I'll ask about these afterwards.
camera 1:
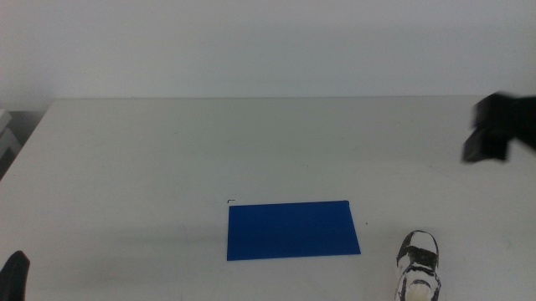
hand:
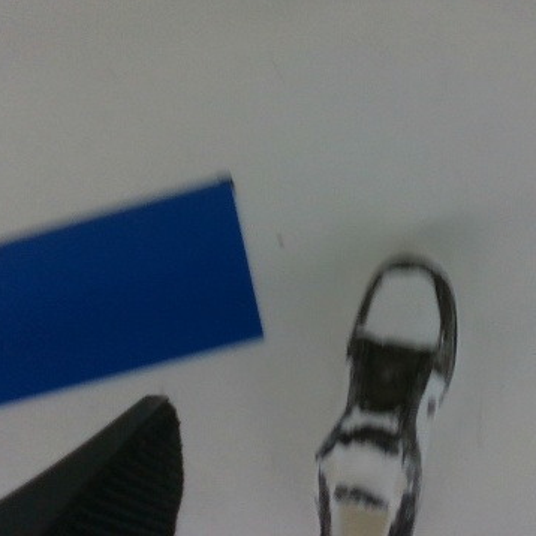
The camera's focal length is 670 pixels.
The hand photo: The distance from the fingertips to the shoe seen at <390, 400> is 17.7 cm.
